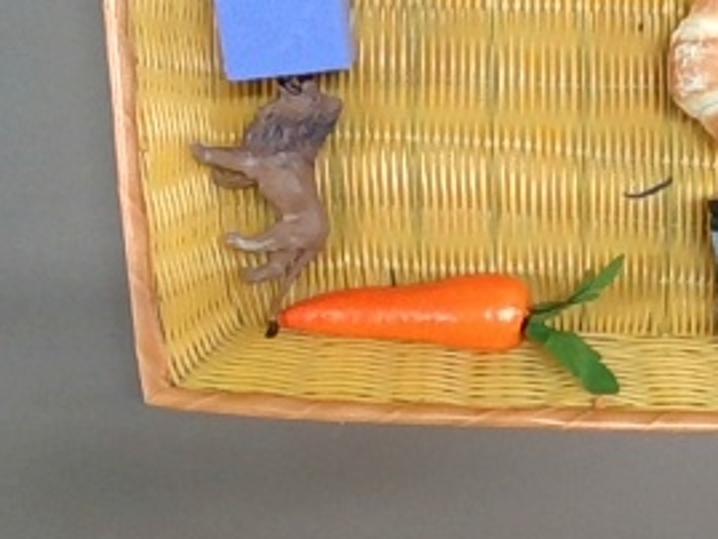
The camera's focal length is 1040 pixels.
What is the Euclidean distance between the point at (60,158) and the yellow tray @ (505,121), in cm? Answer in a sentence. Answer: It comes to 24.8 centimeters.
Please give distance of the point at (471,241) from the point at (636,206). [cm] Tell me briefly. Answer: approx 9.3 centimeters
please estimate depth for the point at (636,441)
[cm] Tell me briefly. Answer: Approximately 57.4 centimeters.
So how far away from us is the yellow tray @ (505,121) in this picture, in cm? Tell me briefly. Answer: Estimated at 56.3 centimeters.
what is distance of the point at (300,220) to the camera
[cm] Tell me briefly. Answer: 56.0 centimeters.
